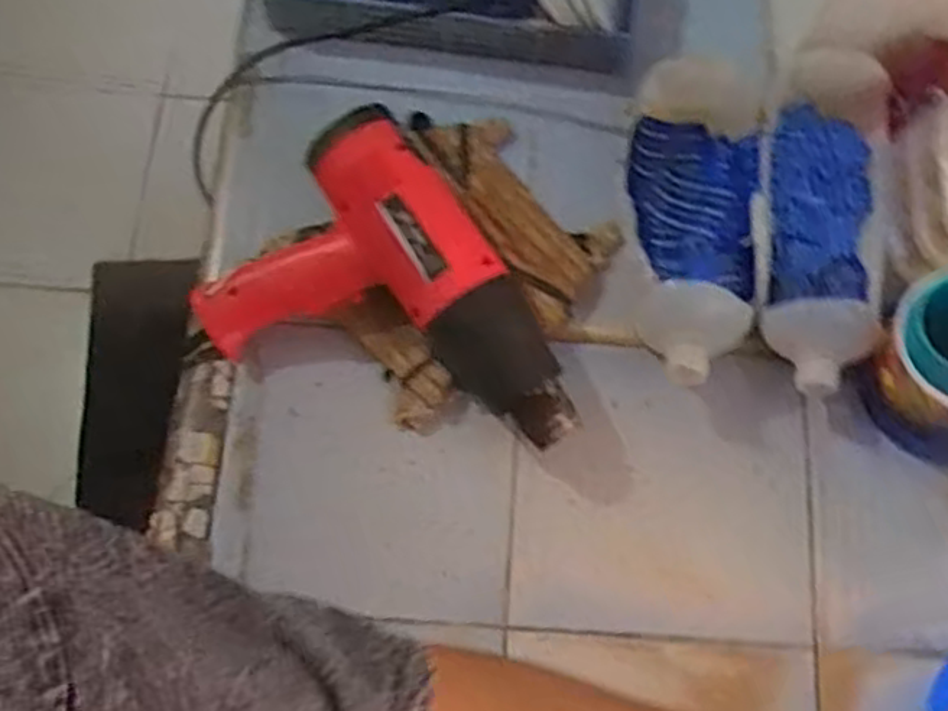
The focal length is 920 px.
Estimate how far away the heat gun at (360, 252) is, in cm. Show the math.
Opposite edges: (320, 133), (553, 445)
Real size ≈ 25.8 cm
Apparent size = √((553 − 320)² + (445 − 133)²) = 389 px
Depth = focal length × real size ÷ apparent size = 920 × 25.8 ÷ 389 = 61.0 cm
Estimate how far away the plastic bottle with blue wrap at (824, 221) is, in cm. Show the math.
Opposite edges: (831, 48), (818, 394)
Real size ≈ 24.7 cm
Apparent size = √((831 − 818)² + (394 − 48)²) = 346 px
Depth = focal length × real size ÷ apparent size = 920 × 24.7 ÷ 346 = 65.7 cm
